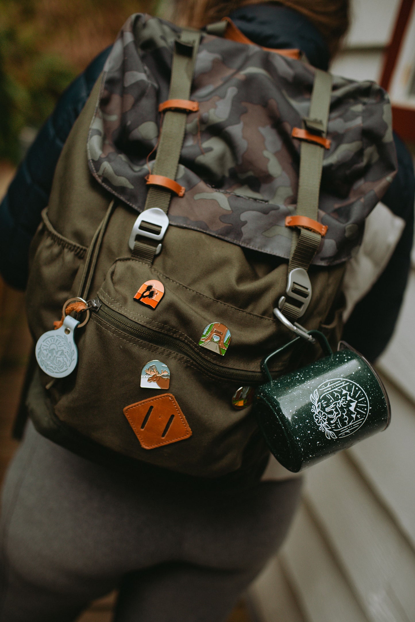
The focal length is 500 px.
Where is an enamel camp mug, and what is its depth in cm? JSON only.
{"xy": [320, 406], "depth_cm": 36.2}
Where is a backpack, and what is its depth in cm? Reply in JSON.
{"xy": [203, 247], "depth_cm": 38.0}
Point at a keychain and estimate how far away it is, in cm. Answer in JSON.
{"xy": [63, 340], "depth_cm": 37.9}
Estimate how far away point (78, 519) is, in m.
0.457
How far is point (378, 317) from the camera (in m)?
0.561
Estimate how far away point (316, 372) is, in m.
0.377
